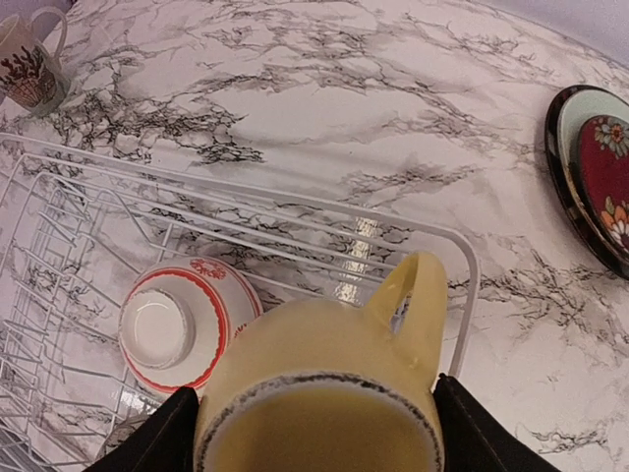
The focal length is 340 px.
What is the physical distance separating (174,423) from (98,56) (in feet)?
1.690

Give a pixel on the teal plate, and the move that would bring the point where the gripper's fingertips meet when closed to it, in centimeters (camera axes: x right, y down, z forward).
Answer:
[562, 133], offset (23.9, -14.6, 15.2)

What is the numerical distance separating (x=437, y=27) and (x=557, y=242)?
0.915 ft

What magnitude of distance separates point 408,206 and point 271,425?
0.239 metres

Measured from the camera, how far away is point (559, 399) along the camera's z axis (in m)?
0.212

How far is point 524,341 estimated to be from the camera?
0.762 feet

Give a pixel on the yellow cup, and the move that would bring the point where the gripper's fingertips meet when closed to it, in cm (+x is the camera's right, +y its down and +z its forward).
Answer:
[324, 364], offset (0.3, -2.5, -2.8)

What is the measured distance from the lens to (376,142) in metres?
0.295

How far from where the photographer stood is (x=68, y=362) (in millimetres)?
263

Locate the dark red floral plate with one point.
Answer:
[607, 187]

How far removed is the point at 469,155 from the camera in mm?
283

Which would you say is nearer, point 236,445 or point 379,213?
point 236,445

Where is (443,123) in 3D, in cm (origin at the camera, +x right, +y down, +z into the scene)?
(13.1, -10.5, 29.5)

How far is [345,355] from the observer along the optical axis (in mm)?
69

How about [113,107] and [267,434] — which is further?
[113,107]

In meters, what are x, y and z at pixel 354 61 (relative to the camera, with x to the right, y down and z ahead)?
(0.050, -0.182, 0.326)

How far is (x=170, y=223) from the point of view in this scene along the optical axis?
0.957 ft

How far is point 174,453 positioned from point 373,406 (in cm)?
5.9

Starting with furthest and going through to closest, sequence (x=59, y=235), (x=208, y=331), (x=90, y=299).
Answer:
(x=59, y=235), (x=90, y=299), (x=208, y=331)

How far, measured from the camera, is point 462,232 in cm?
26.4
